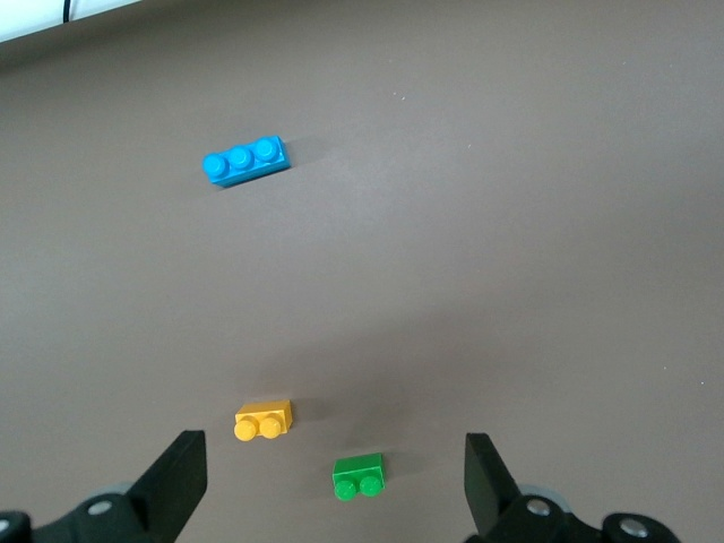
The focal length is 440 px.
Camera distance of the spot at (634, 152), in metres? Just the number.
0.545
Guess how far the spot at (662, 270) is from the lens. (in metres) Just the number.
0.556
Compute the depth of the spot at (420, 218) in camera coordinates. (in metres) Just the number.
0.559
Find out if the spot at (89, 80) is farther than 0.84 m from the camera
(yes/no)
No
Need depth of the spot at (397, 179) from the camera. (in metres) Just the number.
0.556
Let me know whether the spot at (207, 348) is farther from the camera than 0.4 m. (yes/no)
Yes
